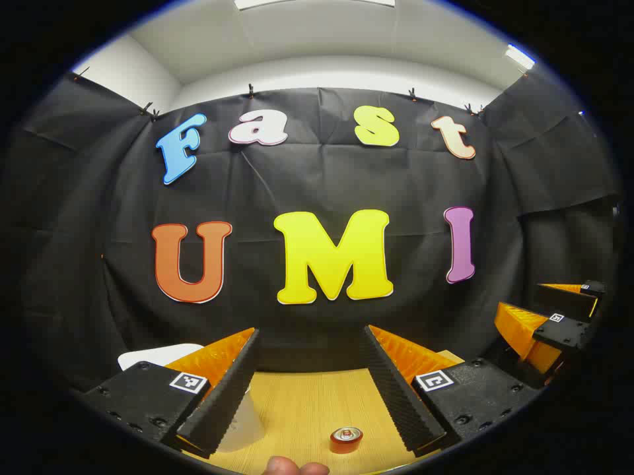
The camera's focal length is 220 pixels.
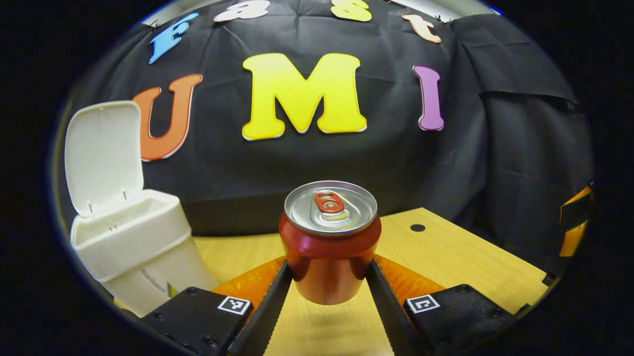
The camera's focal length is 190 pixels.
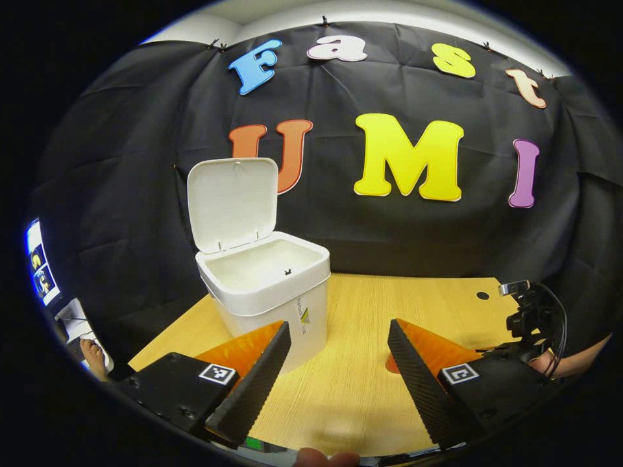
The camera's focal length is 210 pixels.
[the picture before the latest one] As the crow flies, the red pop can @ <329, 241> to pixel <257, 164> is 0.432 m.
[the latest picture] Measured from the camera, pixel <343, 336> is 0.467 m away.
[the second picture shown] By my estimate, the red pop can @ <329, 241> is 0.087 m from the camera.
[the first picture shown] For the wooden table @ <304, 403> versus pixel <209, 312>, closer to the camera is the wooden table @ <304, 403>.
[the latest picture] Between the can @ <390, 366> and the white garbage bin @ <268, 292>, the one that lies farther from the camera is the can.
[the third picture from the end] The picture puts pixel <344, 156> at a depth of 0.648 m.
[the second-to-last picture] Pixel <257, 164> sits 0.476 m from the camera.
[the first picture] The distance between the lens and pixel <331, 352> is 0.565 m.
